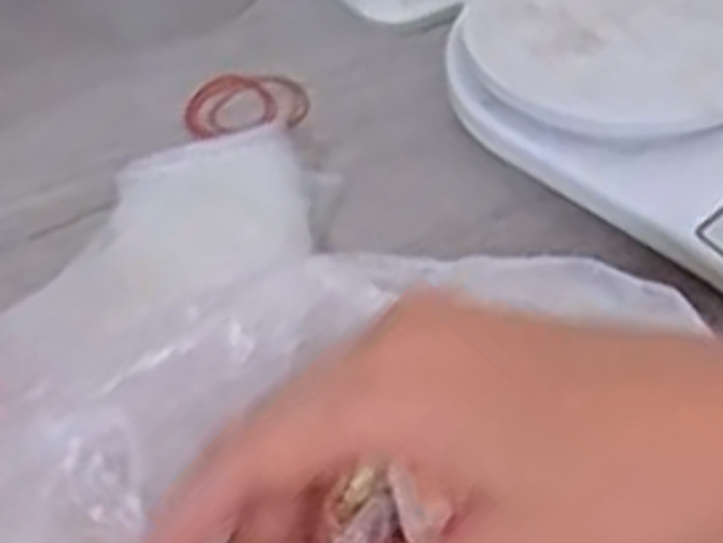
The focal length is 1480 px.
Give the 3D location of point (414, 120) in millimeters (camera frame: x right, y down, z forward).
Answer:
(21, -59, 576)

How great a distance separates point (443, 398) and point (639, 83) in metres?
0.278

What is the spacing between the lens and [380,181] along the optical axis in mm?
564

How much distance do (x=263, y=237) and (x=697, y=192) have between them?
0.151 m

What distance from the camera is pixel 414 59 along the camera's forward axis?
0.600 metres

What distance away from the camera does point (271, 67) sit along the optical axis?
0.624 meters

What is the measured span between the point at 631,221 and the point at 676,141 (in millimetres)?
35

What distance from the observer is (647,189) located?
49.9cm

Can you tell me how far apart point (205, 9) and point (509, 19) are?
0.530 ft

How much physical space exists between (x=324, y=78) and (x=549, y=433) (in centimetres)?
36.3

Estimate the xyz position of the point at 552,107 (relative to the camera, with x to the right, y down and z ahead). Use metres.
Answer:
(0.068, -0.059, 0.522)

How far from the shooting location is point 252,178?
543mm

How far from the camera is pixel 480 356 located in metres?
0.279

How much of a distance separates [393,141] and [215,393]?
242mm

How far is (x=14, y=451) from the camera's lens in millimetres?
359

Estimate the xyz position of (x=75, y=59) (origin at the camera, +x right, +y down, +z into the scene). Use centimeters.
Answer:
(-12.0, -9.0, 64.8)

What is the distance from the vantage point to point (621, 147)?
0.511m

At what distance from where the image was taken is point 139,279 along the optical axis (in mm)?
518
